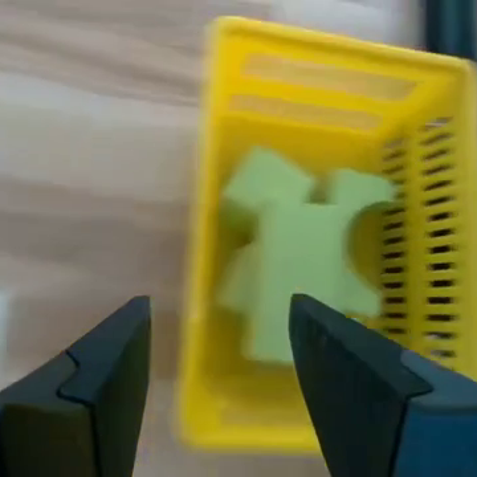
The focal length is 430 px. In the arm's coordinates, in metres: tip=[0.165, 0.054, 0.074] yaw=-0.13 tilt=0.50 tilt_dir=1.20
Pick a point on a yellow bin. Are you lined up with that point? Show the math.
Yellow bin: at (334, 92)
Where the gripper would land: (203, 309)
Error right in the picture ~ 0.064 m
Error up in the picture ~ 0.095 m
Picture right, in the arm's axes = (cos(yaw), sin(yaw)) = (cos(-0.13), sin(-0.13)) = (0.992, -0.130)
Picture up, in the arm's axes = (-sin(yaw), cos(yaw)) = (0.130, 0.992)
Move = error right * picture right + error up * picture up = 0.064 * (0.992, -0.130) + 0.095 * (0.130, 0.992) = (0.076, 0.086) m
New position = tip + move = (0.165, 0.054) + (0.076, 0.086) = (0.241, 0.140) m
Length of the move = sqrt(0.076**2 + 0.086**2) = 0.115 m
Lined up (within 0.02 m)? 0.115 >= 0.02, so no
